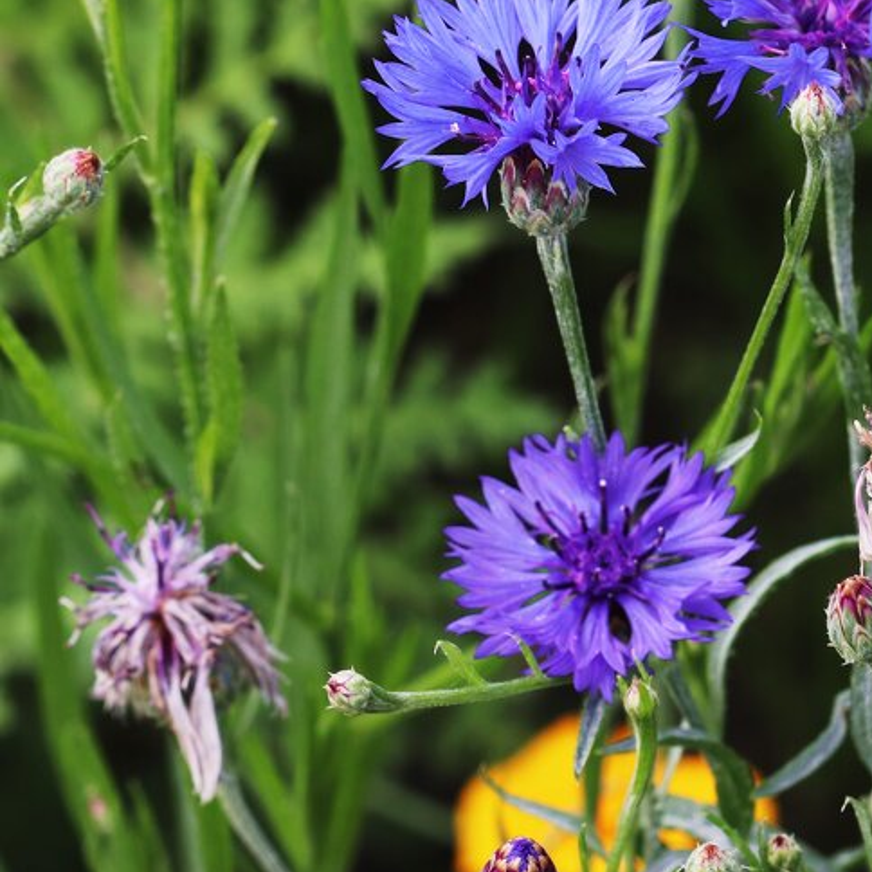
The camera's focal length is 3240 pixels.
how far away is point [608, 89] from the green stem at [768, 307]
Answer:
34 mm
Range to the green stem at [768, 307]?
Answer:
414 mm
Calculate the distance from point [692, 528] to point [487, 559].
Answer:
27 mm
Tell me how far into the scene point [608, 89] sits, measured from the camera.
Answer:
409 mm
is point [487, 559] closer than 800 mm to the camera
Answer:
Yep
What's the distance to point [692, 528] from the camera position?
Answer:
421 mm
